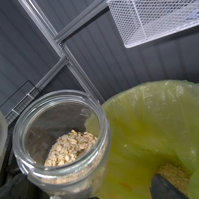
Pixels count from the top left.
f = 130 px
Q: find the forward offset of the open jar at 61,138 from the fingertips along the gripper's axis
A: 6.3 cm
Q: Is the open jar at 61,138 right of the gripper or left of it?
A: left
